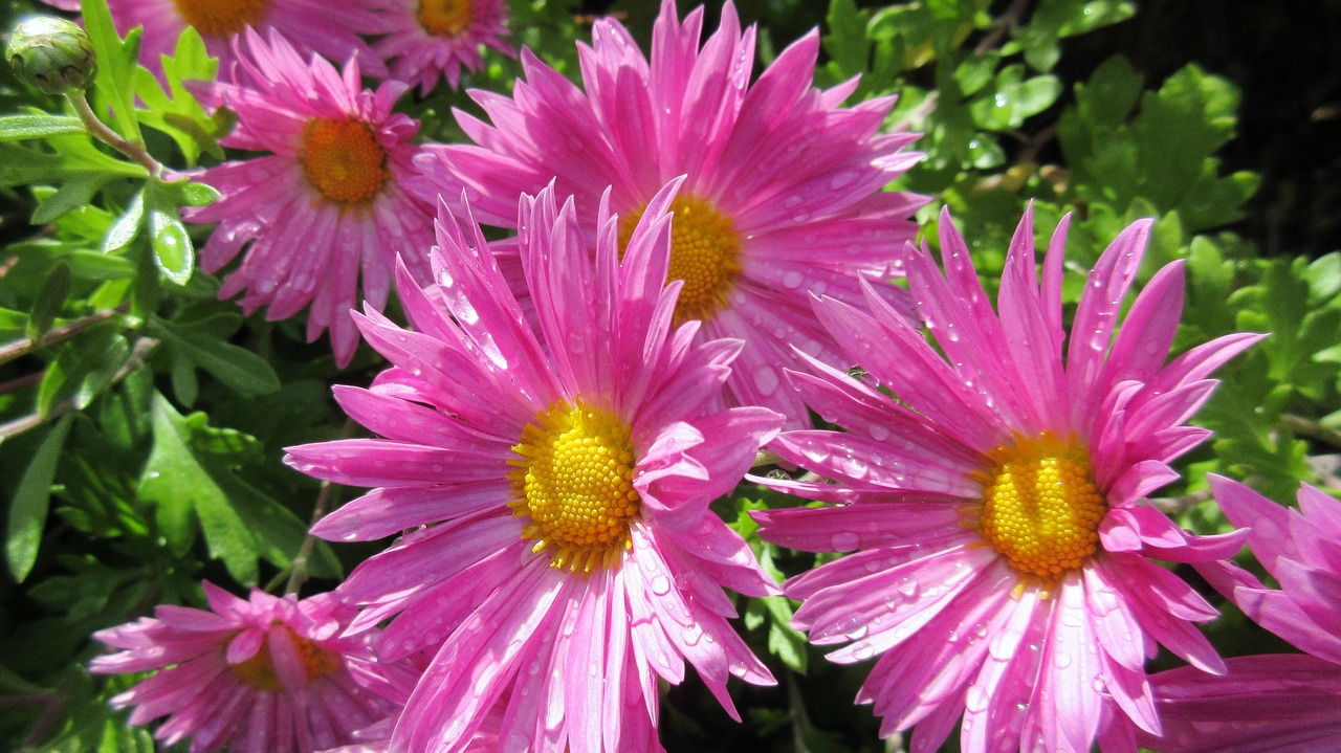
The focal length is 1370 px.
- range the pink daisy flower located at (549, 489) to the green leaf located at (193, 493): 53 mm
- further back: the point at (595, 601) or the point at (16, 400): The point at (16, 400)
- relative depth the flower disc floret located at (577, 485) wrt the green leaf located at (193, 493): -29 mm
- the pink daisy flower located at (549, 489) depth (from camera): 138 mm
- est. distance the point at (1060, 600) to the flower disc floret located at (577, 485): 47 mm
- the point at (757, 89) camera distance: 140 mm
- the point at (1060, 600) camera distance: 126 mm
